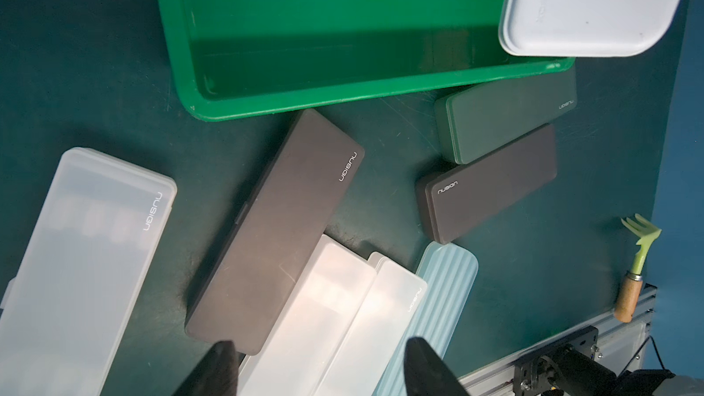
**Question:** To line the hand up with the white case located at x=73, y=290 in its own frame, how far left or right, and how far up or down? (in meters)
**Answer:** 0.169 m left and 0.074 m down

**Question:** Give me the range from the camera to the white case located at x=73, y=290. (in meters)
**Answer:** 0.200 m

